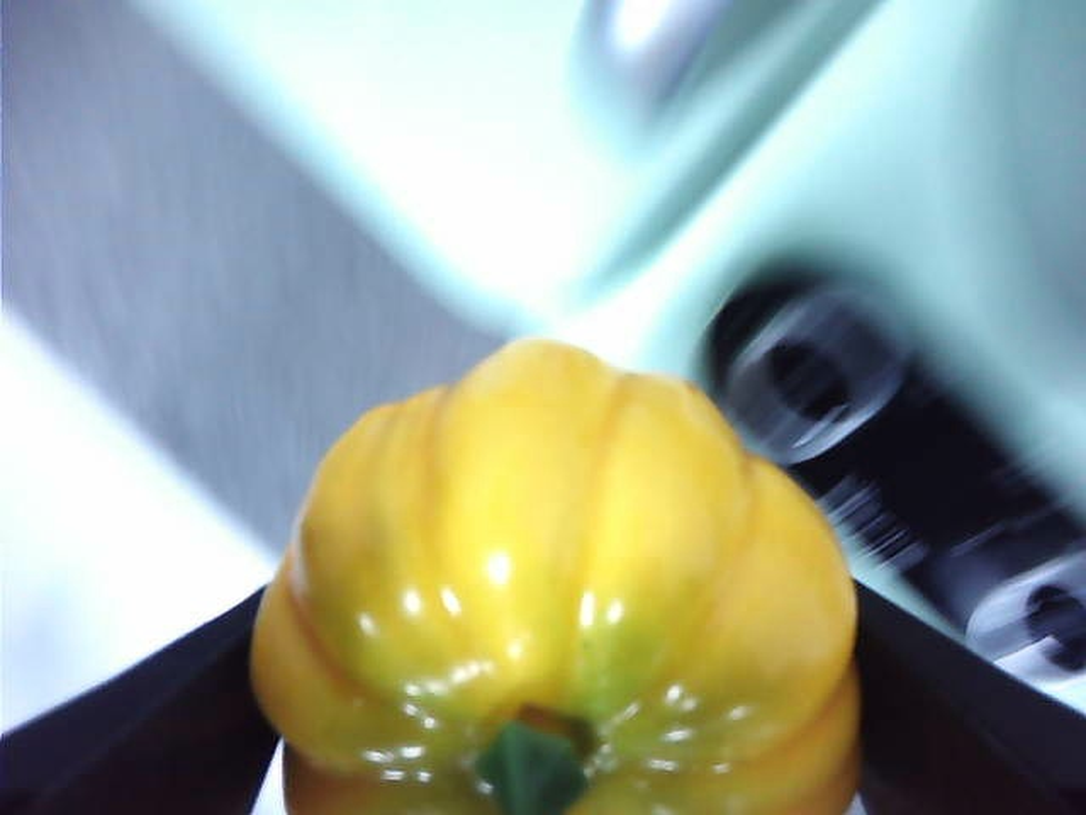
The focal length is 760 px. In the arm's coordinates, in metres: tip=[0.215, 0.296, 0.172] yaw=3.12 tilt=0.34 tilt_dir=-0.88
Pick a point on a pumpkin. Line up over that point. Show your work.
Pumpkin: at (560, 596)
Where the gripper would land: (562, 588)
Gap right in the picture ≈ 0.009 m
Gap up in the picture ≈ 0.016 m
Picture right, in the arm's axes = (cos(yaw), sin(yaw)) = (cos(3.12), sin(3.12)) = (-1.000, 0.022)
Picture up, in the arm's axes = (-sin(yaw), cos(yaw)) = (-0.022, -1.000)
Move = gap right × picture right + gap up × picture up = 0.009 × (-1.000, 0.022) + 0.016 × (-0.022, -1.000) = (-0.009, -0.016) m
Target = tip + move = (0.215, 0.296) + (-0.009, -0.016) = (0.206, 0.280) m
Distance to move = √((-0.009)² + (-0.016)²) = 0.018 m
Lined up before moving (within 0.02 m)? 0.018 < 0.02, so yes
